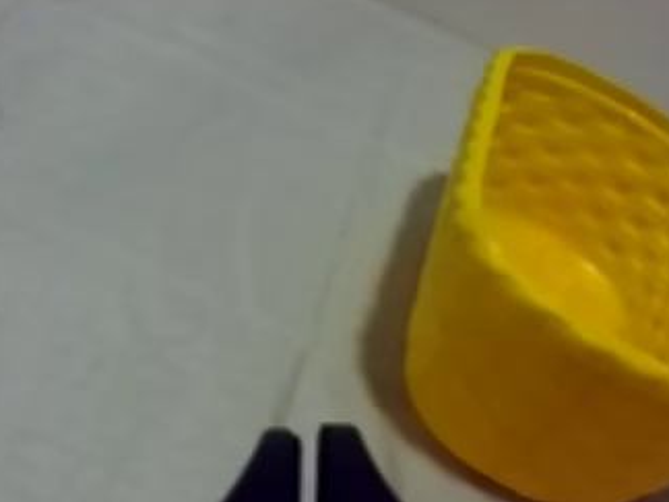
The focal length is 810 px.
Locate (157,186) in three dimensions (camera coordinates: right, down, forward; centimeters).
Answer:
(-8.6, -3.2, 38.7)

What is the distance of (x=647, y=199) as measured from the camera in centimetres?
44.0

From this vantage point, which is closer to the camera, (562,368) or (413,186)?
(562,368)

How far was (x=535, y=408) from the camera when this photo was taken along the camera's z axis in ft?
0.965

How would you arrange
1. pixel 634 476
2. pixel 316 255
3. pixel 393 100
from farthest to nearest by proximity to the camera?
pixel 393 100
pixel 316 255
pixel 634 476

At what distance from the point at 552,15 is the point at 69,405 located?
0.497 meters

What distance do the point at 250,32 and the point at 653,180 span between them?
27.6cm

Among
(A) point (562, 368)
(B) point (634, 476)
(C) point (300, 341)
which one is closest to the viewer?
(A) point (562, 368)

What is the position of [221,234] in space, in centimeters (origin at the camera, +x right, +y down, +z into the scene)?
(-5.4, -0.8, 38.1)

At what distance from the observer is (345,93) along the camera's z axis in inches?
20.09

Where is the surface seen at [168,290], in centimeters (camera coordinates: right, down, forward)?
(-7.2, 1.7, 34.4)

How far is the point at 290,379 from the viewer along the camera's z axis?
1.097 ft

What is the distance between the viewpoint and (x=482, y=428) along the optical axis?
1.029 feet

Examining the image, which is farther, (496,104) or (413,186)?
(413,186)

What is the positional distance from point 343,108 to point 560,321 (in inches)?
10.52

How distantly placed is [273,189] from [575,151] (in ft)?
0.578

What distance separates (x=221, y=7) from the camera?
1.762 feet

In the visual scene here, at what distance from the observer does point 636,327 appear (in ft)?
1.388

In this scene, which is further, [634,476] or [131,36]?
[131,36]

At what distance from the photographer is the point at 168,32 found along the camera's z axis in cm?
49.1

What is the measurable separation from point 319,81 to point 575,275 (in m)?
0.201

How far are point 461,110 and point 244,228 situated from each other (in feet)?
0.735

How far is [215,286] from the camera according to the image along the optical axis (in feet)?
1.170
